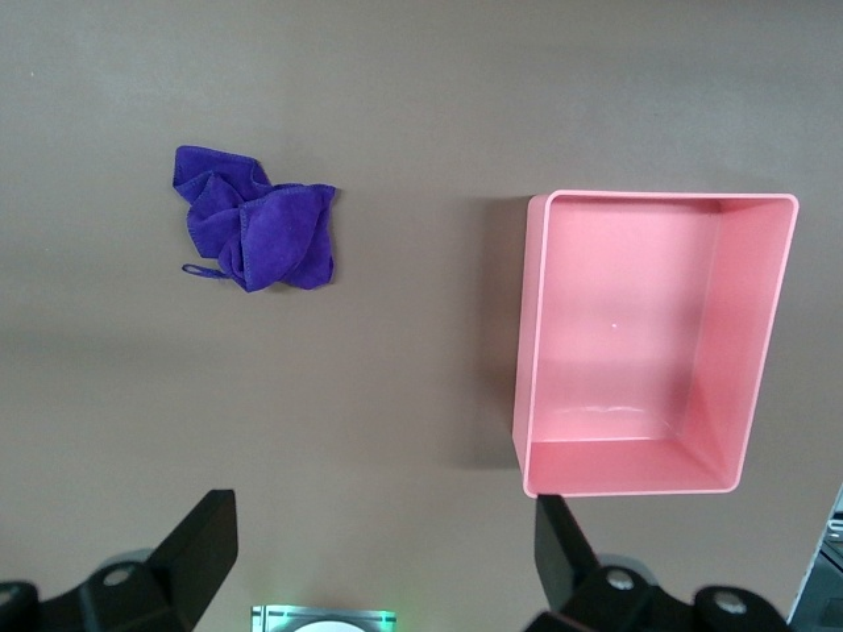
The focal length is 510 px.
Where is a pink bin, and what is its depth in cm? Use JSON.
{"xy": [618, 465], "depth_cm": 59.7}
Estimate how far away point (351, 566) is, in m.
0.682
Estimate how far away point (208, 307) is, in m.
0.572
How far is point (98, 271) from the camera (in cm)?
55.3
